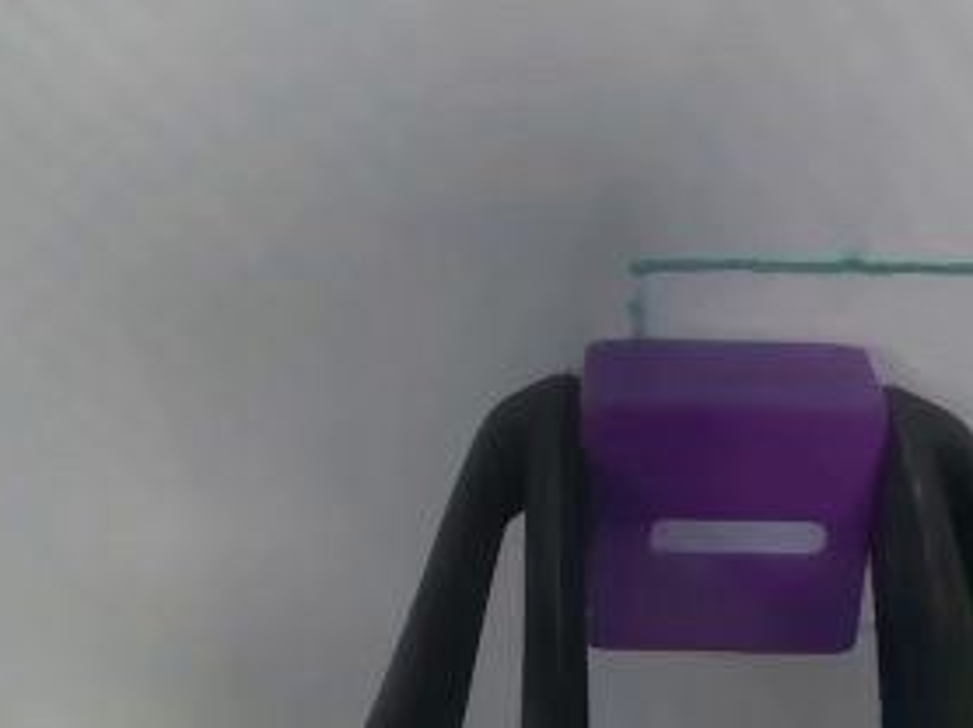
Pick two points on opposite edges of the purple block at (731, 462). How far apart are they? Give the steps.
Actual span ≈ 3.3 cm
Edge pixels: (728, 647), (734, 343)
Apparent span = √((734 − 728)² + (647 − 343)²) = 304 px
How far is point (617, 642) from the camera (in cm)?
12.5
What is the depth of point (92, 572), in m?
0.139
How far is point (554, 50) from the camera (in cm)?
10.8
